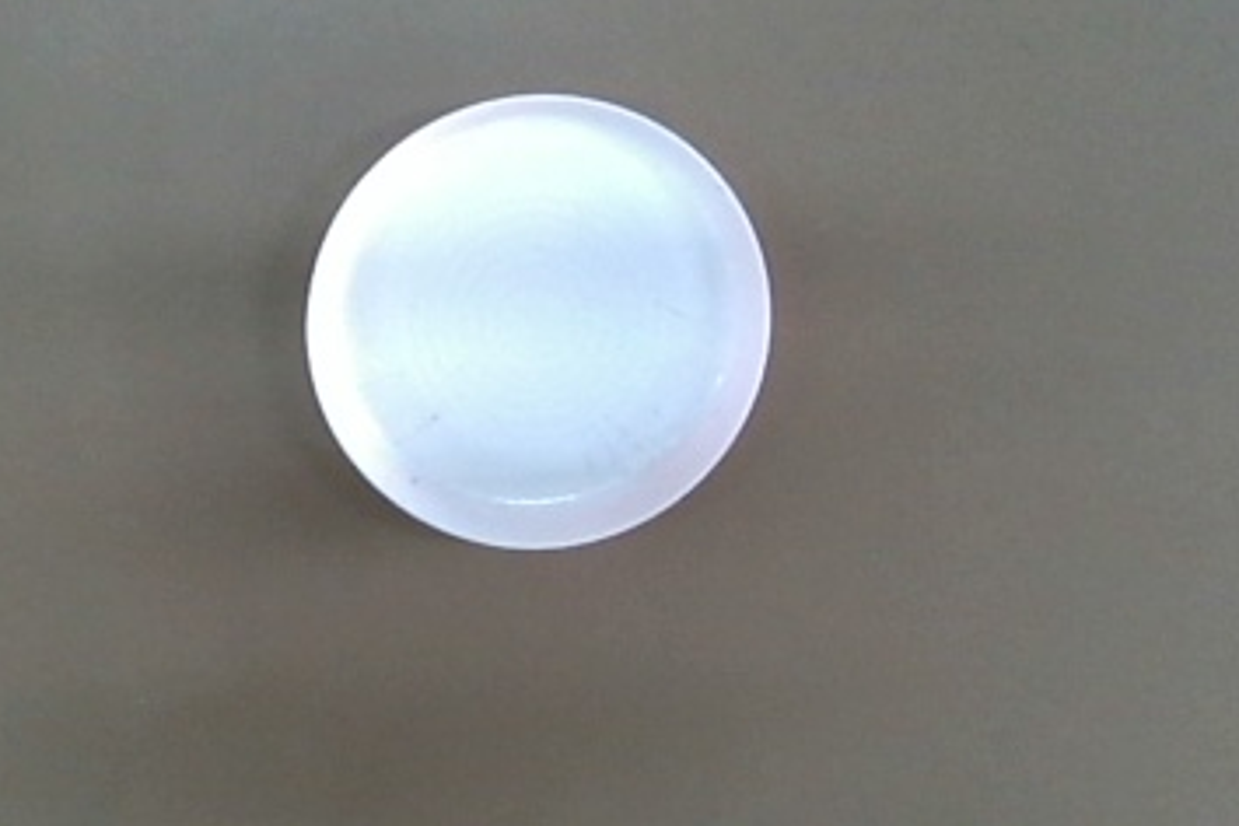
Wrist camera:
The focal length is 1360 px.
[request] Measure the width of the white plate from the image.
A: 18.6 centimetres
B: 37.8 centimetres
[reply] A
[request] So how far away from us is the white plate in this picture?
A: 55.5 centimetres
B: 28.1 centimetres
C: 14.2 centimetres
D: 7.2 centimetres
[reply] A
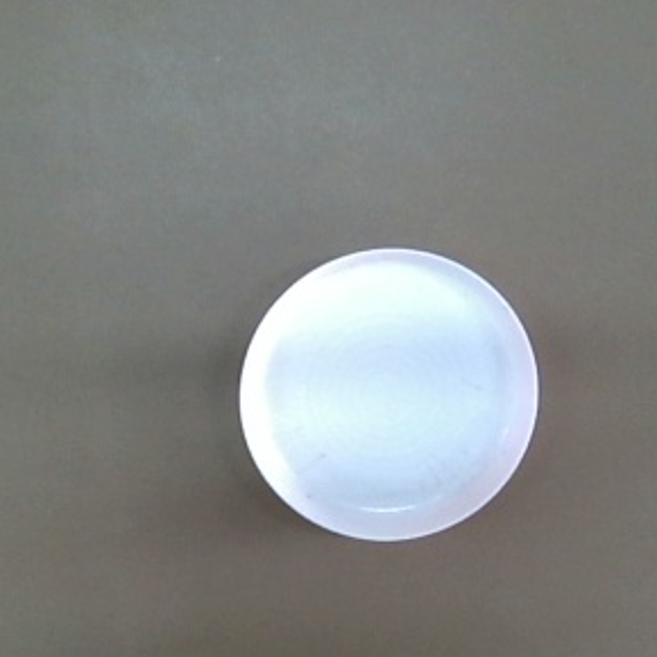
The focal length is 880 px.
[request] Measure the width of the shiny white round plate from the image.
A: 36.2 centimetres
B: 18.6 centimetres
[reply] B
[request] So how far away from us is the shiny white round plate in this picture?
A: 189.3 centimetres
B: 55.9 centimetres
C: 102.9 centimetres
D: 30.4 centimetres
[reply] B
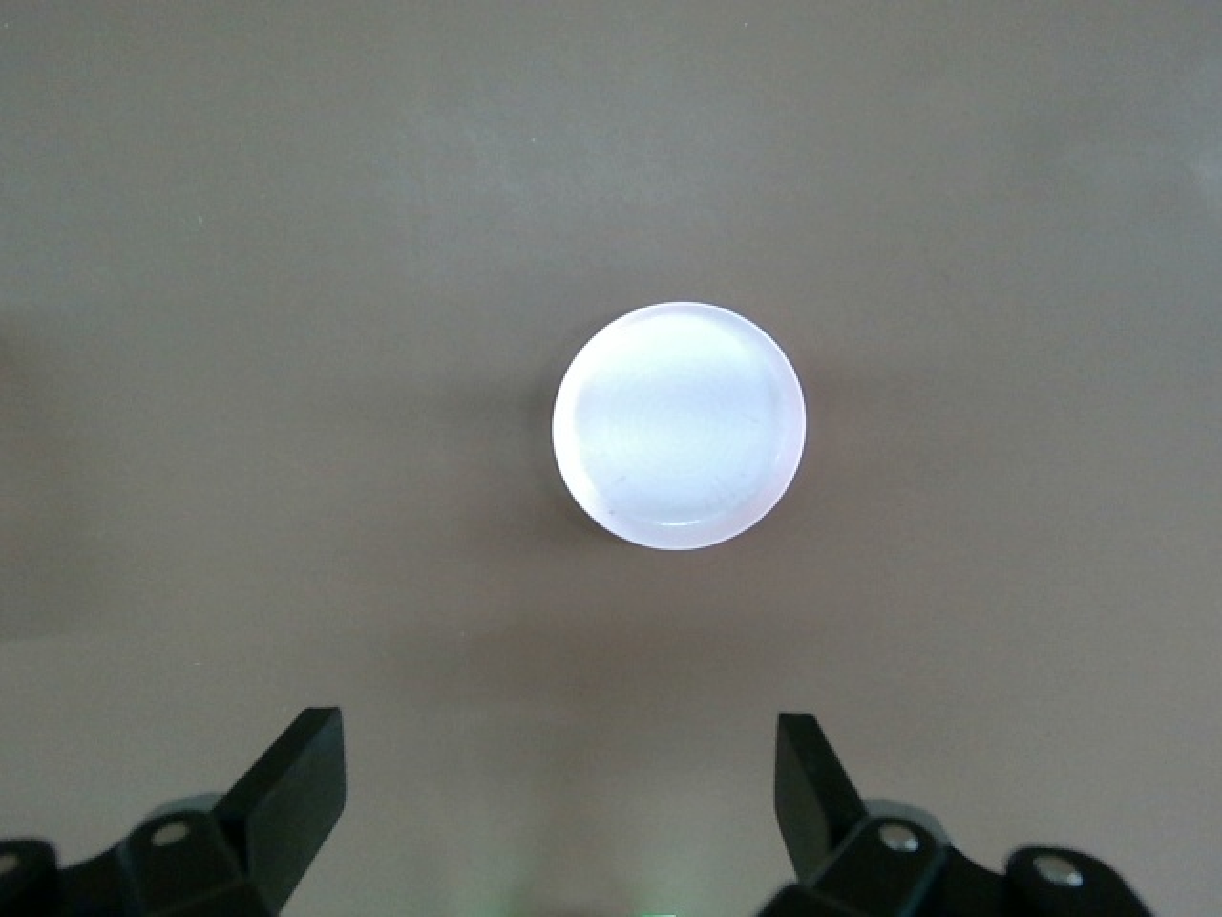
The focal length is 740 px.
[request] So how far away from us is the white plate in this picture?
A: 28.2 centimetres
B: 55.6 centimetres
[reply] B
